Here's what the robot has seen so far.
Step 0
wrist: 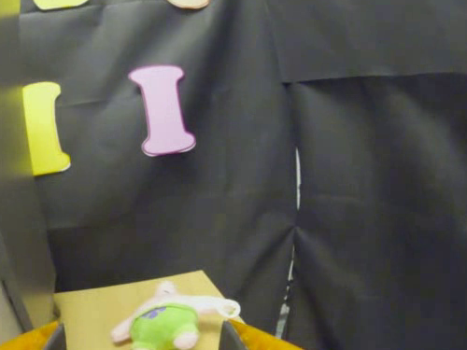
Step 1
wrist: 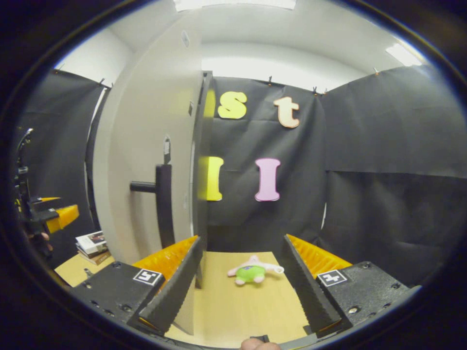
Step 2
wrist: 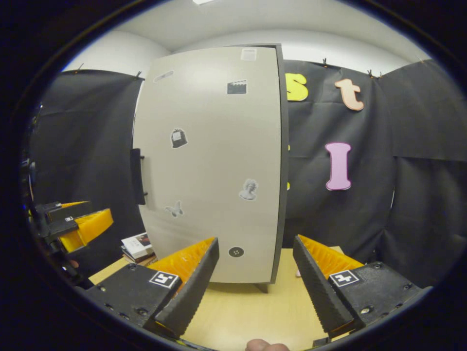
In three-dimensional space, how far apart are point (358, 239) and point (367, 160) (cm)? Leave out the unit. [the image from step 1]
47.6

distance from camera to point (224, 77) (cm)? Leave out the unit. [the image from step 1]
87.2

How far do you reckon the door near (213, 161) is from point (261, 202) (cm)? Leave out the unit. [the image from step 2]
10.8

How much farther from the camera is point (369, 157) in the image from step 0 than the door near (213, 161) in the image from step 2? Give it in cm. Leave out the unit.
47.4

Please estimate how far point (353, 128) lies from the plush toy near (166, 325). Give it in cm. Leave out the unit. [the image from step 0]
66.8

